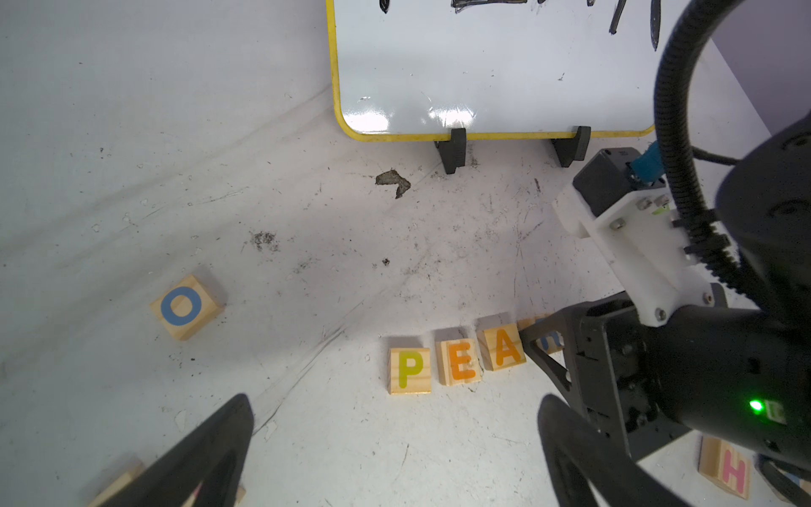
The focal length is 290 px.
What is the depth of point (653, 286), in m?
0.148
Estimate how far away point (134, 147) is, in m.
0.228
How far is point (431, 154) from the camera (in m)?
0.284
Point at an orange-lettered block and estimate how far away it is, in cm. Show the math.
Position in the image: (457, 352)
Endpoints: (438, 364), (478, 358)
Size in pixels = √((478 - 438)² + (364 - 358)²) = 40 px
Actual size ≈ 3.2 cm
Depth = focal length × actual size / size in pixels = 290 × 3.2 / 40 = 23.2 cm
